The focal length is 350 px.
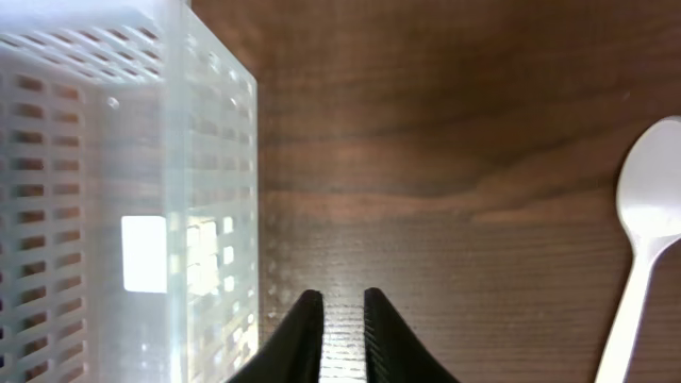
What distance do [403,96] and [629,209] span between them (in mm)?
124

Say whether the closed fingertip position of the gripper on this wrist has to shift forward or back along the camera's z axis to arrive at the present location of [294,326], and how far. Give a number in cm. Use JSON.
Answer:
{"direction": "back", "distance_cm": 2.5}

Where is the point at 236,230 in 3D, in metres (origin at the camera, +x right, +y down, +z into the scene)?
(-0.050, 0.020, 0.173)

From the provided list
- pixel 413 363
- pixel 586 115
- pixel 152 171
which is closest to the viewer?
pixel 413 363

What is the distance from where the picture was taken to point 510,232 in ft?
0.584

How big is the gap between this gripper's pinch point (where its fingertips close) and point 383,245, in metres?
0.096

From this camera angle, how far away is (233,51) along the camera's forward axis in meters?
0.195

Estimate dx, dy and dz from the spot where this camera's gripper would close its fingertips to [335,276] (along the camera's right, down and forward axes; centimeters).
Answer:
(-0.1, 1.3, 9.7)

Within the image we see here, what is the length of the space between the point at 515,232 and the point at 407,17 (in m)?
0.126

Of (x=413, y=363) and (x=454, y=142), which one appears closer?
(x=413, y=363)

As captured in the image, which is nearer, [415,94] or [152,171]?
[415,94]

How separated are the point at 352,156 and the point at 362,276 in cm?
6.6

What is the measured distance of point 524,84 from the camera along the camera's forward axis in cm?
17.4

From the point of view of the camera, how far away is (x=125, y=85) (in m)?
0.201

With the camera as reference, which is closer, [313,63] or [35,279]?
[313,63]

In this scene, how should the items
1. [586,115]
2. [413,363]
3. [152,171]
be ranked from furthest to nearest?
[152,171] > [586,115] > [413,363]

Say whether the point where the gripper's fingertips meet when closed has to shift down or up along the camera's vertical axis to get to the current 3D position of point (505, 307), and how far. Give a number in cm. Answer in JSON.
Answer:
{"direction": "down", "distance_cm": 2.7}

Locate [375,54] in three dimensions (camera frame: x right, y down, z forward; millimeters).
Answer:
(20, -72, 184)

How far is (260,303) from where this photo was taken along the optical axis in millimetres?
199

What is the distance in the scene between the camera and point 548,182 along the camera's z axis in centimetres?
17.4

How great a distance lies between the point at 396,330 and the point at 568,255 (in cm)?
15.0

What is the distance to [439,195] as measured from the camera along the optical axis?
18.2 centimetres

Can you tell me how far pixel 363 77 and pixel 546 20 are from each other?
0.311 feet

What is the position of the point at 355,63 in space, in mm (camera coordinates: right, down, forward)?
(10, -68, 185)

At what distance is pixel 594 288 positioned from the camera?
0.569 ft

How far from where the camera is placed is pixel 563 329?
176 millimetres

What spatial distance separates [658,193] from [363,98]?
151mm
